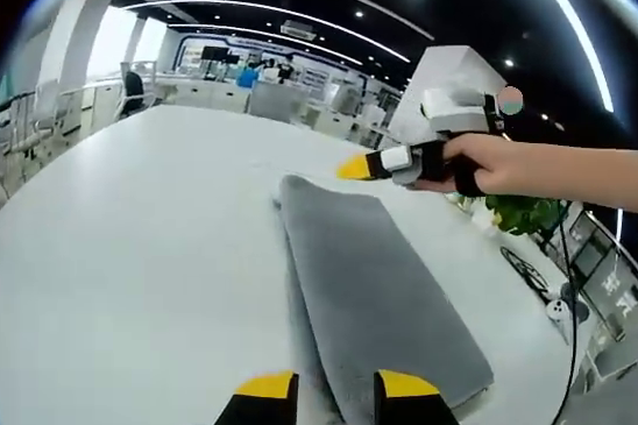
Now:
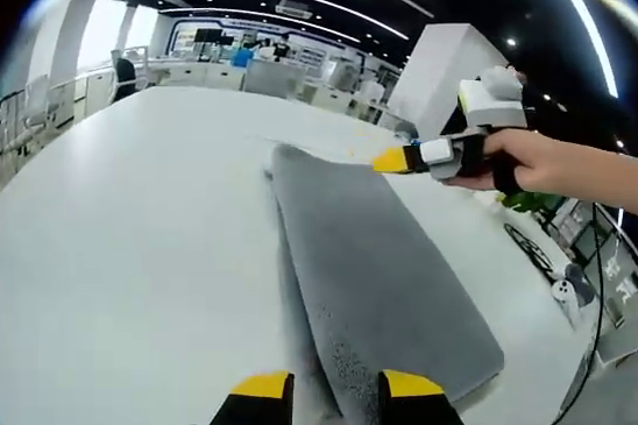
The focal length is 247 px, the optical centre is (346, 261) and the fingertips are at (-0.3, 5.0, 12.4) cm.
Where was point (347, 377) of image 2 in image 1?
[350, 389]
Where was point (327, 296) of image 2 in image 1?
[332, 317]
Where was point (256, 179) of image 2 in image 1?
[264, 207]
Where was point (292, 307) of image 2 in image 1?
[300, 327]
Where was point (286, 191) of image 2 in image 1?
[294, 221]
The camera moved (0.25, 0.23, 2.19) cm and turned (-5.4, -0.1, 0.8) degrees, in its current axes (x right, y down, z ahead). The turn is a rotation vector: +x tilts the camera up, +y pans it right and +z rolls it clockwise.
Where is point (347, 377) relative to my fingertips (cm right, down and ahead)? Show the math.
In image 1: (350, 389)
Lens distortion: too large to triangulate
Estimated depth: about 13.2 cm
Right of the camera: about 0.1 cm
Down from the camera: about 6.8 cm
From the fingertips = (right, down, depth) - fingertips = (0.1, 6.8, 13.2) - (-0.3, 5.0, 12.4) = (0.4, 1.8, 0.8) cm
Is that point where the fingertips would close? maybe
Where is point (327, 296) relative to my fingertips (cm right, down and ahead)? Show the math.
In image 1: (332, 317)
Lens distortion: small
Corrected for the turn = (332, 317) rotated by (5.4, 0.1, -0.8) degrees = (333, 293)
Parallax in x = 333 - 327 = 6 px, too small to triangulate
Estimated depth: about 17.1 cm
Right of the camera = (x - centre x) * depth / focal length = (327 - 346) * 17.1 / 247 = -1.3 cm
Down from the camera = (y - centre y) * depth / focal length = (296 - 261) * 17.1 / 247 = 2.4 cm
From the fingertips = (right, down, depth) - fingertips = (-1.3, 2.4, 17.1) - (-0.3, 5.0, 12.4) = (-1.0, -2.6, 4.7) cm
Is that point where the fingertips would close? no
